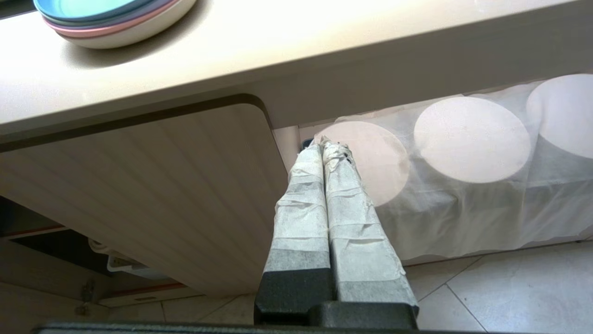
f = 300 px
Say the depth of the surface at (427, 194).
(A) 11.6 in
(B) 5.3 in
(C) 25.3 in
C
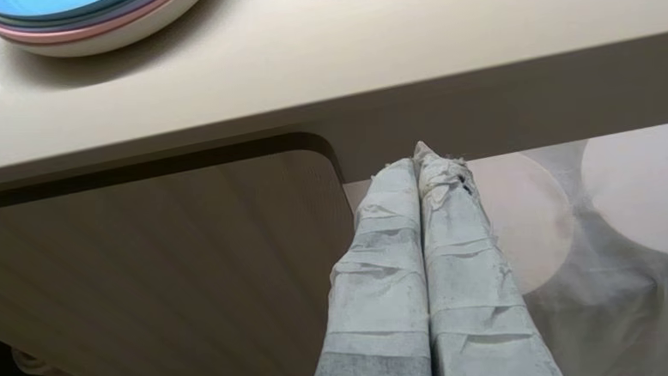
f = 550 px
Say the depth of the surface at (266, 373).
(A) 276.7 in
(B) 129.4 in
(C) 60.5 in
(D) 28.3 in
D
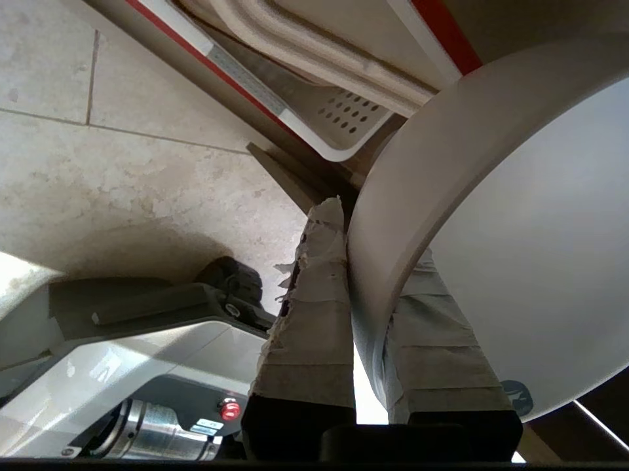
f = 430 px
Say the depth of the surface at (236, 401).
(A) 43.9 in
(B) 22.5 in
B
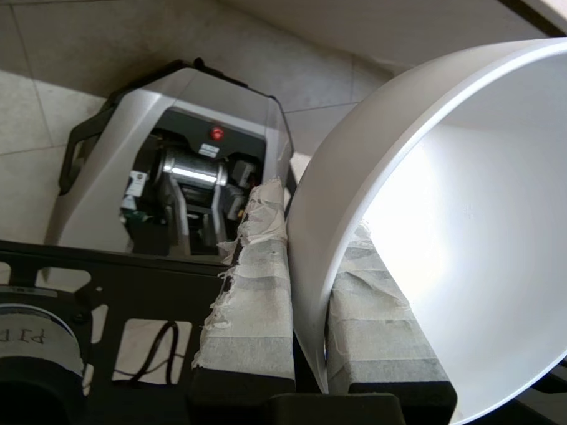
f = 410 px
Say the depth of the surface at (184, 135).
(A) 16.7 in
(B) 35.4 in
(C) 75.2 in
B
